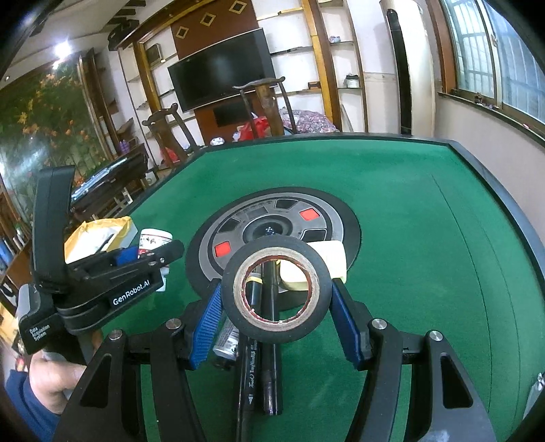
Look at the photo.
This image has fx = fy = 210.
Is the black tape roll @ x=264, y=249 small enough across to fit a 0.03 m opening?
No
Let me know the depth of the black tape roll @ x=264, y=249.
Around 11.3 cm.
